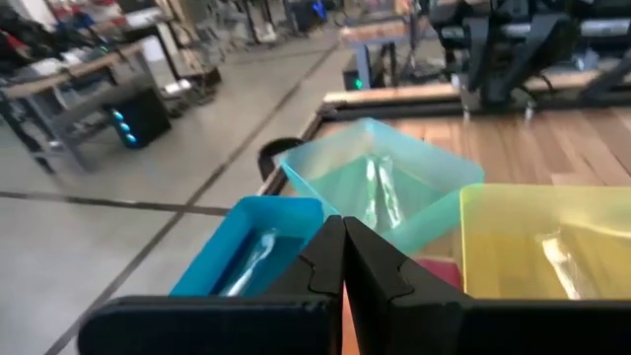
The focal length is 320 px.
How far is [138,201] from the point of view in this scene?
2374 mm

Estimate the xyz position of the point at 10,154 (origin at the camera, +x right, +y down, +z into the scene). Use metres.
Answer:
(-3.584, -0.303, 3.683)

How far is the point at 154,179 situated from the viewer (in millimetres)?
2630

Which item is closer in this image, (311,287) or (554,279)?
(311,287)

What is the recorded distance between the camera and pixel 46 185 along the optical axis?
2.915m

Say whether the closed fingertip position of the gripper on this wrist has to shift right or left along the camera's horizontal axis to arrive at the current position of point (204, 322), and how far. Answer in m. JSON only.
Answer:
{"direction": "left", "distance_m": 0.022}

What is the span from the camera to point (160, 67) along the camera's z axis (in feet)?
14.474

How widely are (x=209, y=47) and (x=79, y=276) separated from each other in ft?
13.802

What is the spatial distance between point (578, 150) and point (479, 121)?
0.194 meters

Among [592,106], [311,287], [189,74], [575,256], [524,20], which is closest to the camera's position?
[311,287]

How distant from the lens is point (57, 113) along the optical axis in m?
2.846

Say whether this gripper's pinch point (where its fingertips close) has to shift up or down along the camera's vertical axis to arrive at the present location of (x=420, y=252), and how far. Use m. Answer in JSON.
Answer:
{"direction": "down", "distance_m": 0.079}

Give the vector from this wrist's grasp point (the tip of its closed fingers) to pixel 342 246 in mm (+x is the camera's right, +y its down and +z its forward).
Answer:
(-4, -3, -29)

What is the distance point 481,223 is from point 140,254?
192.2 cm

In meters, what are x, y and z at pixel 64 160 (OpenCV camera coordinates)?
(-2.680, -0.213, 3.343)

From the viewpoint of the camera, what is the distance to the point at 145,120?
3300mm

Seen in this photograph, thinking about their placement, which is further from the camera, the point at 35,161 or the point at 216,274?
the point at 35,161

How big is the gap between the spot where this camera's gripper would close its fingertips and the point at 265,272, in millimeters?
343

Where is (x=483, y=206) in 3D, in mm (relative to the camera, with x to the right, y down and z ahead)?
(223, 35, 425)

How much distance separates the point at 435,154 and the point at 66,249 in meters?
2.414

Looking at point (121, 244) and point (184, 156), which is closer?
point (121, 244)

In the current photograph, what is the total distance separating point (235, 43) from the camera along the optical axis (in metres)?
5.538

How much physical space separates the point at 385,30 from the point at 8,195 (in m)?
3.536

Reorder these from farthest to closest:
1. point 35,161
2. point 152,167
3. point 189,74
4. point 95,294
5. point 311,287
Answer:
point 189,74 → point 35,161 → point 152,167 → point 95,294 → point 311,287

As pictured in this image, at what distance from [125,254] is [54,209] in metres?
1.185

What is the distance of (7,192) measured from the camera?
291.0 cm

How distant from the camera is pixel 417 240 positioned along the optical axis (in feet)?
1.392
